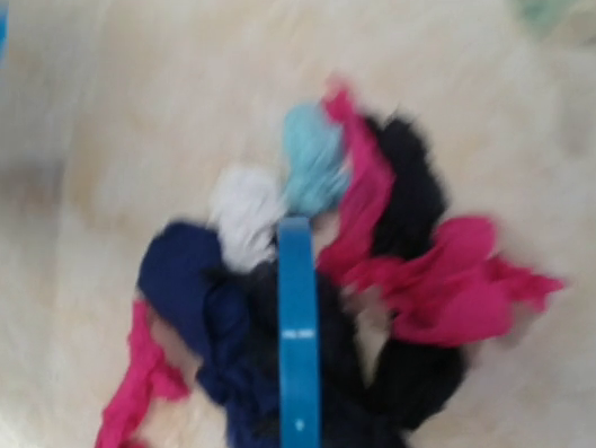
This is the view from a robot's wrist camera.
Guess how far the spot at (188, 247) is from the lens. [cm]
roughly 29.0 cm
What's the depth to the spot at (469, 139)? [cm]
roughly 33.4 cm
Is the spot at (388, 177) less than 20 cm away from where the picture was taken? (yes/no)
no
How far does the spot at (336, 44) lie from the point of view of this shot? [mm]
roughly 345 mm
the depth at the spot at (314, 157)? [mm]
roughly 311 mm
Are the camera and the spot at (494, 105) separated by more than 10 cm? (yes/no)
yes
